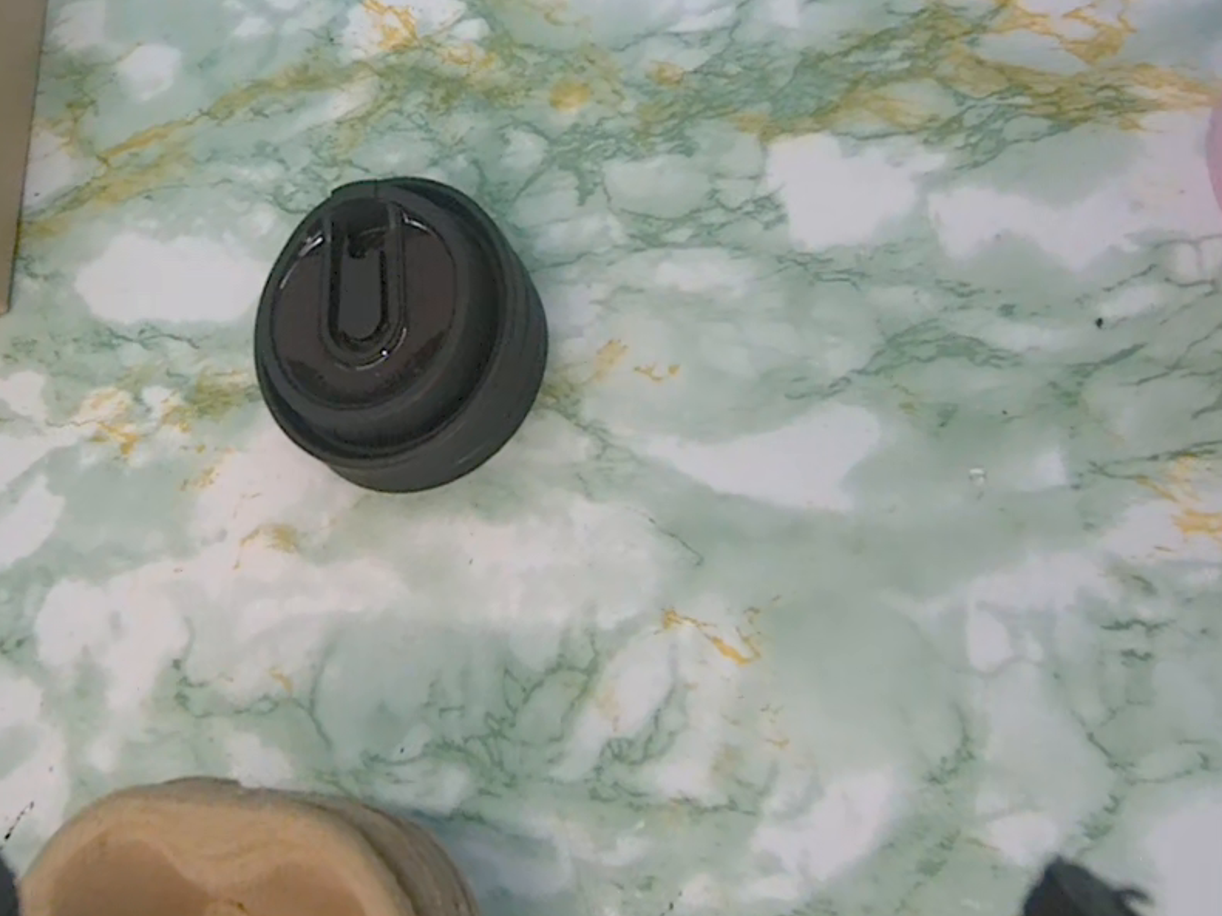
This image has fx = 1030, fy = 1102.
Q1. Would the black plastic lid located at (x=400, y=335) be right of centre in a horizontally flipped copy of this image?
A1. yes

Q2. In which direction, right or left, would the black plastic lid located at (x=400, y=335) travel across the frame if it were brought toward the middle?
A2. right

